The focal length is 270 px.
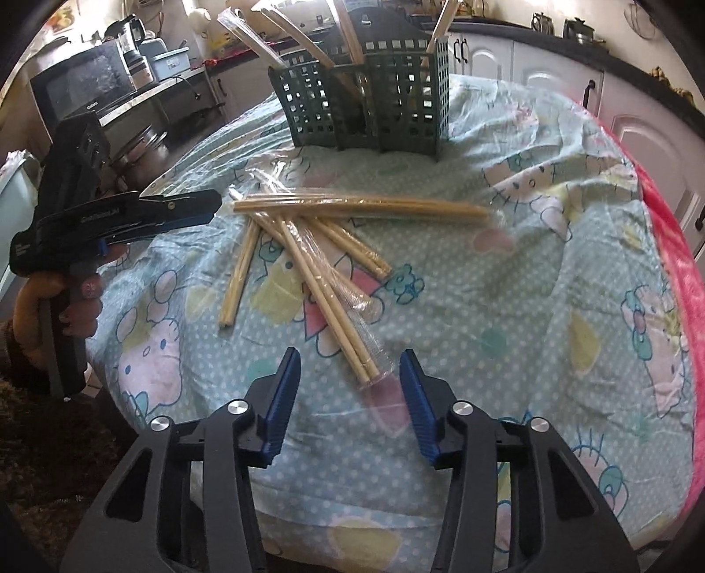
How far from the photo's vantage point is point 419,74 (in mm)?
166

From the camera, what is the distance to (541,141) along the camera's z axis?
0.749 feet

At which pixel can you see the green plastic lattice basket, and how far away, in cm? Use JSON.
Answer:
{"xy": [370, 105], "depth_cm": 21.2}

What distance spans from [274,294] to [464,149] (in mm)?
227

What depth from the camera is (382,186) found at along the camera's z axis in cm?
21.0

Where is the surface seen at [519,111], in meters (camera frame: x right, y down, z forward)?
(0.261, -0.273, 0.287)

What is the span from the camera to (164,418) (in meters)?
0.07

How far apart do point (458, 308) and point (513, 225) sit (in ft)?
0.27

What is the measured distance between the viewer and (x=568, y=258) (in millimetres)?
138

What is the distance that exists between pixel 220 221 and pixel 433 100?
0.726ft

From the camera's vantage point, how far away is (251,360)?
0.14 metres

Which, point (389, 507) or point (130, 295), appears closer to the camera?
point (389, 507)

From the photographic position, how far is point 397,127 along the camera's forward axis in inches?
8.79

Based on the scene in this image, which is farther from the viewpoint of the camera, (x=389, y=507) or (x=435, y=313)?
(x=435, y=313)

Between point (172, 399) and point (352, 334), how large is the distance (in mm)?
122

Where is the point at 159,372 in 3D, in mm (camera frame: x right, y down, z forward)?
(-131, 57, 146)

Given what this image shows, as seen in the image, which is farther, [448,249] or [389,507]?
[448,249]

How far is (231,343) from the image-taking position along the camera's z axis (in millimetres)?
151
